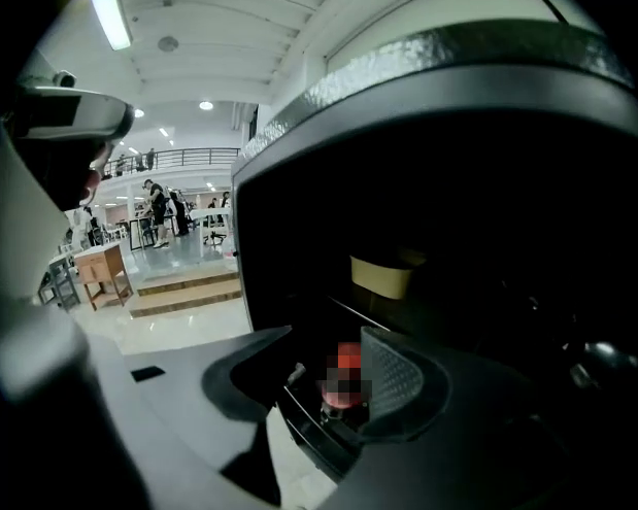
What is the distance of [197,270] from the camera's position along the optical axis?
77.71 inches

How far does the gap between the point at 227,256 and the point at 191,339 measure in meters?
1.199

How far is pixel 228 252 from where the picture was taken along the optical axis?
2.000 meters

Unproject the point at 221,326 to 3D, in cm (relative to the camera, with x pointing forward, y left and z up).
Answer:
(128.7, 93.7, -68.2)

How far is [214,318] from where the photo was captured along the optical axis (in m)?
1.369

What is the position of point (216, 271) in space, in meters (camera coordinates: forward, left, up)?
(1.982, 1.441, -0.237)

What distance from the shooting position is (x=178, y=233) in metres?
3.728

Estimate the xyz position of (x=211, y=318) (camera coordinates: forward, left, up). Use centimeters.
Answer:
(136.4, 109.9, -65.7)

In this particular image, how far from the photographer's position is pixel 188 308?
4.796 ft

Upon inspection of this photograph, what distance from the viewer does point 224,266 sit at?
2.129m

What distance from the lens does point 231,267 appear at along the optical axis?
6.685 ft

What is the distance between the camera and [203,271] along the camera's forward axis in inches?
77.15

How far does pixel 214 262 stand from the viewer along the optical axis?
7.217 ft
